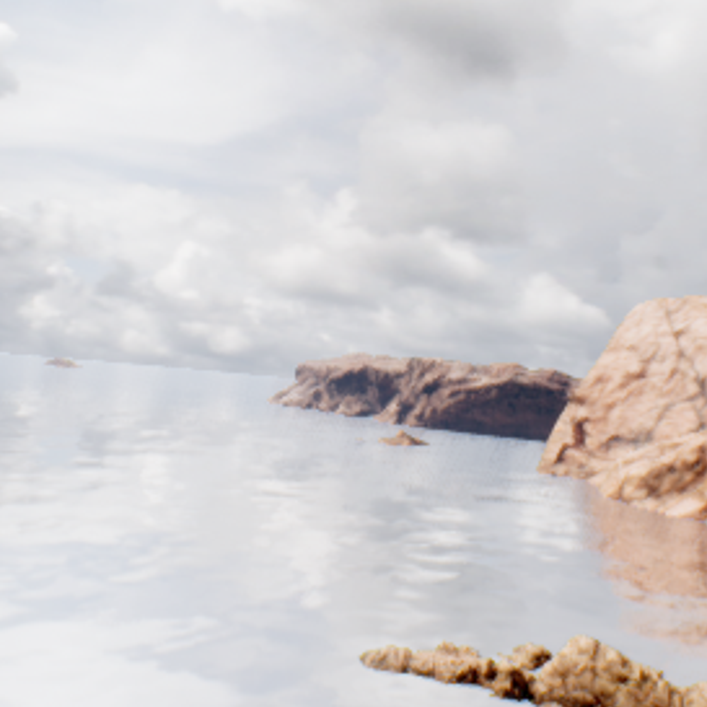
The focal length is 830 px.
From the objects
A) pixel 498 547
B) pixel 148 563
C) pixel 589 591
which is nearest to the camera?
pixel 148 563

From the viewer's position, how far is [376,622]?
4769 cm

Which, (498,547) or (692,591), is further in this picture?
(498,547)

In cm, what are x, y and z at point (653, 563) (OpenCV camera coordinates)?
(2299, 1507, 7058)

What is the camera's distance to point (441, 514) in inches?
3280

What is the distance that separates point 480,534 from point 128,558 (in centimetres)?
3142

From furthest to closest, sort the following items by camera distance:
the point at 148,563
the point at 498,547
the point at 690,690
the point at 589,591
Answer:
the point at 498,547 → the point at 589,591 → the point at 148,563 → the point at 690,690

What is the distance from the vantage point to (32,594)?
4612 centimetres

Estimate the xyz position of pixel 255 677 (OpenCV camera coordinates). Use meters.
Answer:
(-4.30, 12.88, 38.27)

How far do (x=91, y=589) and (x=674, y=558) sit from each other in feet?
156

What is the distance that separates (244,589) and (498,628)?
14.2 m

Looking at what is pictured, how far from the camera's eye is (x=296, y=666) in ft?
132

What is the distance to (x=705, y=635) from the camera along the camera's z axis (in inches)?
2045

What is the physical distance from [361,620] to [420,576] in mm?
11520

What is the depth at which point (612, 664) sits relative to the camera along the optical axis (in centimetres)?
3817

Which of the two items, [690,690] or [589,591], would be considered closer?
[690,690]

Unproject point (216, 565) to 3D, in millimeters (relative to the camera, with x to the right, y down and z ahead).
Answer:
(-8847, 12506, 55755)

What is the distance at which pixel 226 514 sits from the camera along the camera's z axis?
239 ft

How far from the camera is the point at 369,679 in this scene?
3958 centimetres

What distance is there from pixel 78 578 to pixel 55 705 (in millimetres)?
17004

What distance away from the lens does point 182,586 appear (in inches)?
1985

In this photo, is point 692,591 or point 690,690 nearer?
point 690,690

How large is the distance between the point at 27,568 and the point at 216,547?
13.6m
